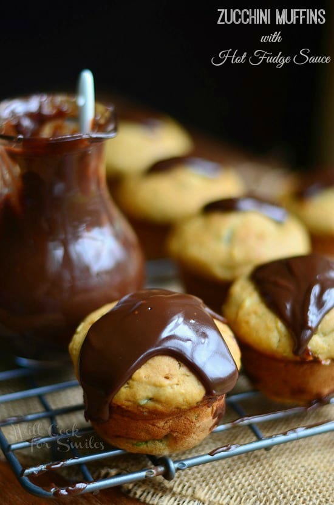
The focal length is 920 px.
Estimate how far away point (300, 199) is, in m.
0.544
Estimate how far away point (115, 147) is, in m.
0.622
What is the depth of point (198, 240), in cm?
48.3
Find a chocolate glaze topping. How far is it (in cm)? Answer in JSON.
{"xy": [148, 340], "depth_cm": 36.0}
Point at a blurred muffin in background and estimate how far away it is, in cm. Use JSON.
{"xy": [232, 244], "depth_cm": 47.4}
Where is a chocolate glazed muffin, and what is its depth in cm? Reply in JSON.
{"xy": [154, 370], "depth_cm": 36.0}
